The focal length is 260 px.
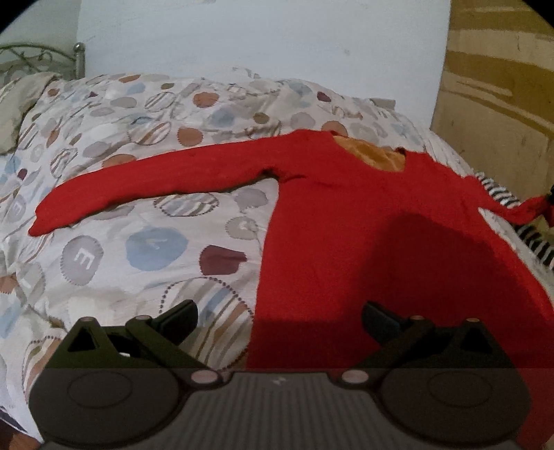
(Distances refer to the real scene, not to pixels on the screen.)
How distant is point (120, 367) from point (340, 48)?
1.54 m

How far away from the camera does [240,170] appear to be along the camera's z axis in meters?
0.36

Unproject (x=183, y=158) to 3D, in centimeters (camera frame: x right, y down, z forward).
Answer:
(-15.5, -13.1, 37.7)

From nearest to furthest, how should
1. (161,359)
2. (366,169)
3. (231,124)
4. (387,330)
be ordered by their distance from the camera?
(161,359)
(387,330)
(366,169)
(231,124)

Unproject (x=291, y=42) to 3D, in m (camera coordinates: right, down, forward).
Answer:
(0.059, -1.062, 1.081)

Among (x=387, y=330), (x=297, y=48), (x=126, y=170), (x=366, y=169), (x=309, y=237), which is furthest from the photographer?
(x=297, y=48)

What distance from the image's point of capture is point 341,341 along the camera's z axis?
0.17 metres

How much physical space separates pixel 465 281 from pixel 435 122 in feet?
4.83

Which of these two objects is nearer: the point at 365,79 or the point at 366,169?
the point at 366,169

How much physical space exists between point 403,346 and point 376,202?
0.28m

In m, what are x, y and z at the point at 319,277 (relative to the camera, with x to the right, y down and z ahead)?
(0.033, 0.032, 0.215)

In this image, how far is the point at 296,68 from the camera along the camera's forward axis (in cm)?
117.5

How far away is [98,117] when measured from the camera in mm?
395

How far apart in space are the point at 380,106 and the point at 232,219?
1.12 metres

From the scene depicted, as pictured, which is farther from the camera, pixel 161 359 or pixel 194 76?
pixel 194 76

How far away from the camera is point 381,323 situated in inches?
4.46

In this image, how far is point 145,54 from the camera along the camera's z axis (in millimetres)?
1064

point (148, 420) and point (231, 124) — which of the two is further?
point (231, 124)

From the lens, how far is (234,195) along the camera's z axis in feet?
1.10

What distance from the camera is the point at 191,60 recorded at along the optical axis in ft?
3.69

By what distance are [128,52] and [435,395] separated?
1817mm

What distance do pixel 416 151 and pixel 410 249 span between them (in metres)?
0.41

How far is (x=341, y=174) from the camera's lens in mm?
362
